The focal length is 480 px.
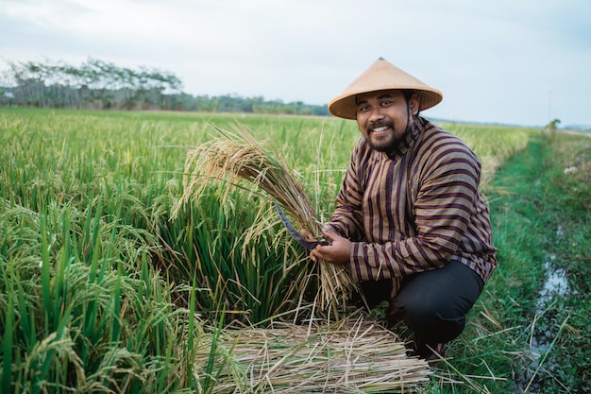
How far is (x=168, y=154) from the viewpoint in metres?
3.53

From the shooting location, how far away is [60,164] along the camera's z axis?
9.89ft

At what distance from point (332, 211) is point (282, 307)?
63 centimetres

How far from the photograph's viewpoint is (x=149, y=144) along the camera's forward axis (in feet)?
12.8

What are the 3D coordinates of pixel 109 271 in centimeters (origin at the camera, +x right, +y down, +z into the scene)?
(-54, 22, 139)

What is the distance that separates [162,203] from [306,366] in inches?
40.0

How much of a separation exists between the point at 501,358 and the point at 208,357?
138 cm

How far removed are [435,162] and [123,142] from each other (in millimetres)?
3176

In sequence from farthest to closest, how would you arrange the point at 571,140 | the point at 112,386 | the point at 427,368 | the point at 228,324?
the point at 571,140 > the point at 228,324 > the point at 427,368 > the point at 112,386

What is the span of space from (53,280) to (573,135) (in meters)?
26.6

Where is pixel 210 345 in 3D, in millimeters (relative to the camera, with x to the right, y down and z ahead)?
(-296, 513, 1667)

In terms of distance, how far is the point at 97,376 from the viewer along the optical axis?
1.07 m

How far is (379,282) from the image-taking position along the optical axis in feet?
7.39

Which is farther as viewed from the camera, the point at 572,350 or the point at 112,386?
the point at 572,350

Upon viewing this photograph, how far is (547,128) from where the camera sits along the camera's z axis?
4409 centimetres

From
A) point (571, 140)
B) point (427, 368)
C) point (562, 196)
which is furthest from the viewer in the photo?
point (571, 140)

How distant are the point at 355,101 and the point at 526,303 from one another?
67.8 inches

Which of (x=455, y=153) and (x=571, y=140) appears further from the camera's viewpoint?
(x=571, y=140)

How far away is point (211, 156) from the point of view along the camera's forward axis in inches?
78.9

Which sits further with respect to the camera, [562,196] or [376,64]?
[562,196]

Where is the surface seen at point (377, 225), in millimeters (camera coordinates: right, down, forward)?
(361, 125, 2129)

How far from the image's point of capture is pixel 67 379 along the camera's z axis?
3.56 feet

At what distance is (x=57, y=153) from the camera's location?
3.41 metres
